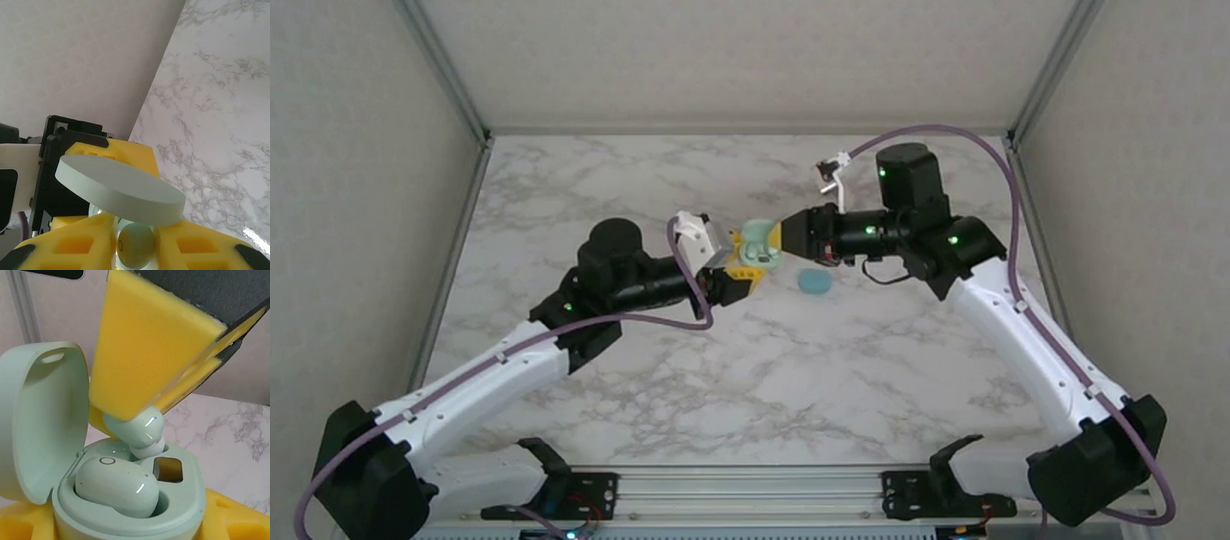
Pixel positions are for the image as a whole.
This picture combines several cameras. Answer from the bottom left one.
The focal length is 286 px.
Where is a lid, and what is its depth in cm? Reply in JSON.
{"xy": [30, 427], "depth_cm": 7.6}
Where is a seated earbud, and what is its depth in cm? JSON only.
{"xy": [118, 488], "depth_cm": 6.5}
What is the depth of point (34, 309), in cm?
77.3
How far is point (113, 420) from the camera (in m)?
0.086
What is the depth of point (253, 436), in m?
0.547
